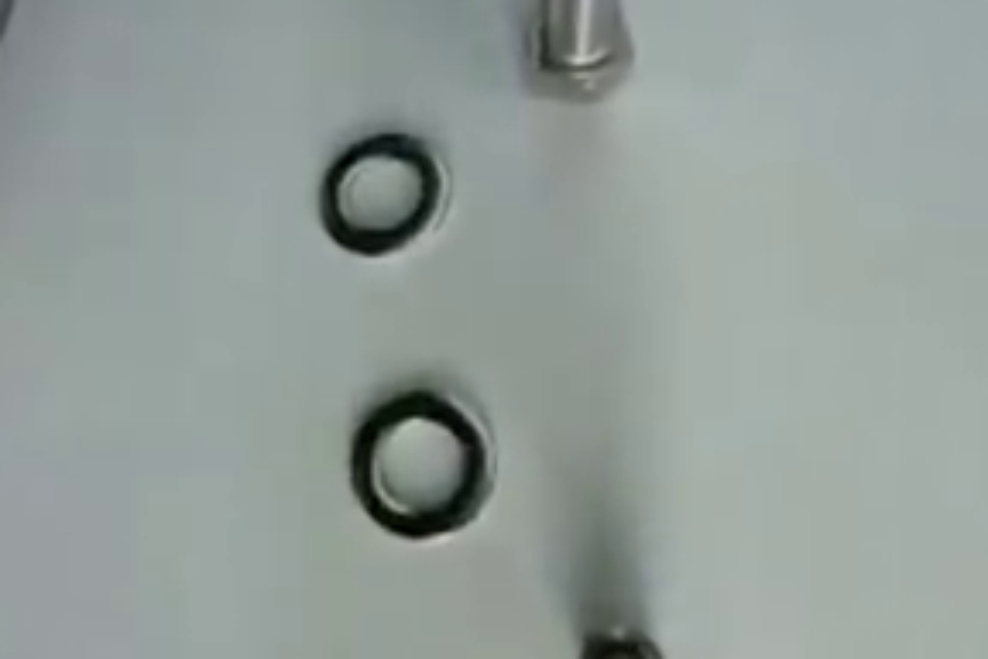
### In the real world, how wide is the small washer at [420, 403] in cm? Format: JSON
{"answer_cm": 3.5}

